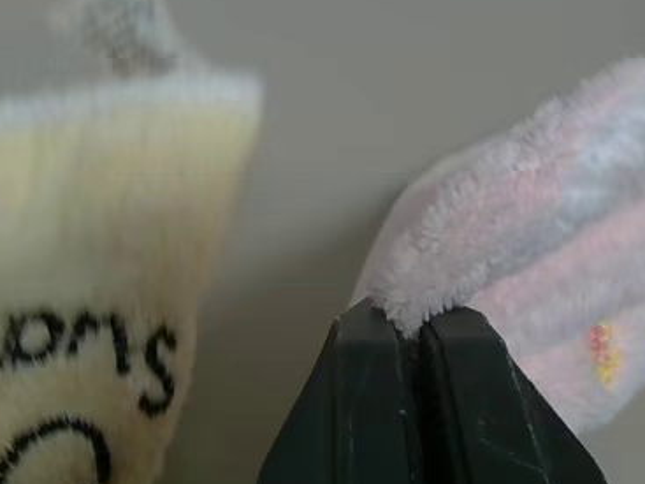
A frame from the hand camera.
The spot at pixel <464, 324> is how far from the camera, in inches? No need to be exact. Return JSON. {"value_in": 3}
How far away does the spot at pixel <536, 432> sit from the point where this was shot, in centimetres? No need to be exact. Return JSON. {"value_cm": 7}
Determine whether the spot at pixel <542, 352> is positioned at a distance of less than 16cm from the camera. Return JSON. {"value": true}
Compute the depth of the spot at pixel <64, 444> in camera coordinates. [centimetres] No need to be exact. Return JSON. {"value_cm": 10}
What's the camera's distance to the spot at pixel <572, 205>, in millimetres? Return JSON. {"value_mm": 102}
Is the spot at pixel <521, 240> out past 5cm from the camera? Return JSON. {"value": true}
